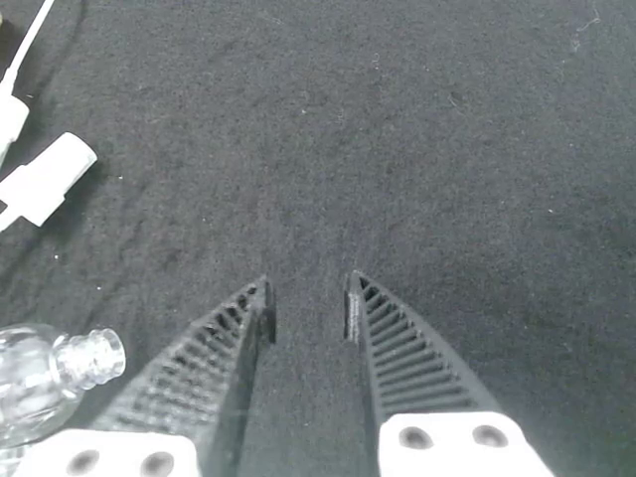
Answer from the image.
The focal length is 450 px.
From where this photo was taken, how far away is the spot at pixel (126, 272)?
A. 11.0 cm
B. 35.8 cm
C. 19.8 cm
=> C
Calculate the distance from the spot at pixel (126, 272) to the spot at pixel (515, 41).
A. 22.3 cm
B. 31.8 cm
C. 45.2 cm
=> A
Give me the direct distance from the spot at pixel (388, 310) to the spot at pixel (90, 322).
A. 47.6 cm
B. 20.6 cm
C. 13.5 cm
D. 31.3 cm
=> C
hey which is further back, the spot at pixel (100, 439) or the spot at pixel (204, 228)
A. the spot at pixel (204, 228)
B. the spot at pixel (100, 439)
=> A
In this picture, how far from the camera is the spot at pixel (388, 310)?
A. 12.4 cm
B. 6.5 cm
=> A
The spot at pixel (515, 41) and the spot at pixel (90, 322): which is further from the camera?
A. the spot at pixel (515, 41)
B. the spot at pixel (90, 322)
=> A
Where along the depth axis is the spot at pixel (564, 347), counting from the camera?
A. 18.0 cm
B. 28.3 cm
C. 11.4 cm
=> A
